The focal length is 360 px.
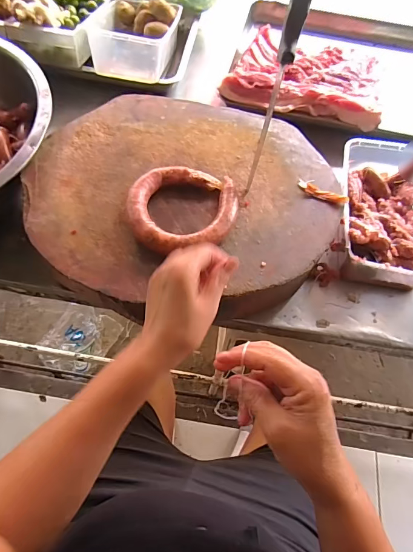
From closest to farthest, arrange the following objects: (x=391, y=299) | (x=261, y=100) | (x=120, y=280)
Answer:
(x=120, y=280) < (x=391, y=299) < (x=261, y=100)

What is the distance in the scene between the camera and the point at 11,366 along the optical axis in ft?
3.798

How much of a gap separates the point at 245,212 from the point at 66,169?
27.3cm

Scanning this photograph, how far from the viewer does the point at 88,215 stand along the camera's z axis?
50.0 centimetres

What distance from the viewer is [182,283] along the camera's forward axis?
34.2 cm

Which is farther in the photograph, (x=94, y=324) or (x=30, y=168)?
(x=94, y=324)

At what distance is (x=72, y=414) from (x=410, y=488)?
3.570 ft

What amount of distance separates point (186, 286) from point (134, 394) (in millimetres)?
117

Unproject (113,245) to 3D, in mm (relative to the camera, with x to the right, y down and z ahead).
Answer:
(-124, -40, 479)

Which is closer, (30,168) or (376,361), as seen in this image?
(30,168)

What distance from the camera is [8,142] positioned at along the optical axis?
0.606 m

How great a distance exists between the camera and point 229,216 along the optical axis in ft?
1.612

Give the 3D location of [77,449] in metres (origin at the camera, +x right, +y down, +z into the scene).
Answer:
(-0.115, 0.155, 0.323)

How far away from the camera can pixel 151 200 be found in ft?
1.650

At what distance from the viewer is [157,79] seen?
699 millimetres

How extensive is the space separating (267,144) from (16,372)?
98.2 centimetres

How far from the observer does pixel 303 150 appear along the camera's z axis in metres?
0.584

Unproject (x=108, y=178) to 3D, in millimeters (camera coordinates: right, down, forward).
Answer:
(-144, -143, 530)

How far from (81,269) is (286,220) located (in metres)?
0.292

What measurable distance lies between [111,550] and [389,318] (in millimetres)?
472

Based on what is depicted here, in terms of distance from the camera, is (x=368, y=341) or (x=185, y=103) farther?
(x=185, y=103)

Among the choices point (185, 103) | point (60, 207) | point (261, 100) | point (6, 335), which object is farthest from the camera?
point (6, 335)

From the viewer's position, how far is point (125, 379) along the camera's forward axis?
344 mm
